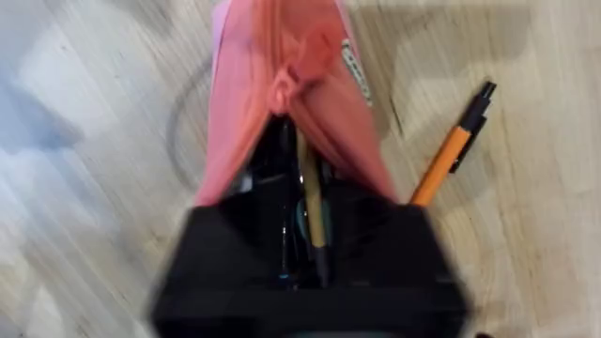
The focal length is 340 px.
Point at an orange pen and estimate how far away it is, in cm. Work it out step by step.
Position in the image: (457, 144)
Endpoints: (446, 139), (466, 152)
Apparent size = √((466 − 446)² + (152 − 139)²) = 24 px
Real size ≈ 1.6 cm
Distance = focal length × real size / apparent size = 340 × 1.6 / 24 = 22.7 cm
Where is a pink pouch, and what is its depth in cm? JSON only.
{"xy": [286, 66], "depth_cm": 16.2}
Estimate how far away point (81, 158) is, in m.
0.259
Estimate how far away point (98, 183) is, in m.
0.266
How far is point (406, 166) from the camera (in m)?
0.245
